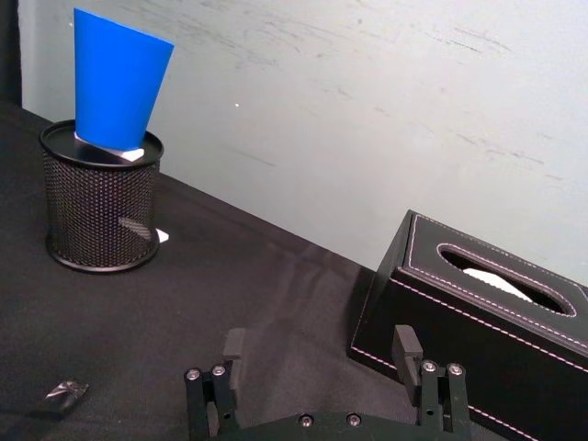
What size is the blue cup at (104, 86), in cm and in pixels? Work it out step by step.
Actual span ≈ 8.1 cm
Opposite edges: (86, 141), (124, 27)
Apparent span = √((124 − 86)² + (141 − 27)²) = 120 px
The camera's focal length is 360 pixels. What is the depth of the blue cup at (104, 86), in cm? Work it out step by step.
Distance from the camera = focal length × actual span ÷ apparent span = 360 × 8.1 ÷ 120 = 24.3 cm
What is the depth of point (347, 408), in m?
0.251
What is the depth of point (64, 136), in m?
0.261
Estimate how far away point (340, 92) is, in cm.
64.3
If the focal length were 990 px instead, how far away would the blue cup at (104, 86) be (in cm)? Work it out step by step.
Distance from the camera = focal length × actual span ÷ apparent span = 990 × 8.1 ÷ 120 = 66.8 cm
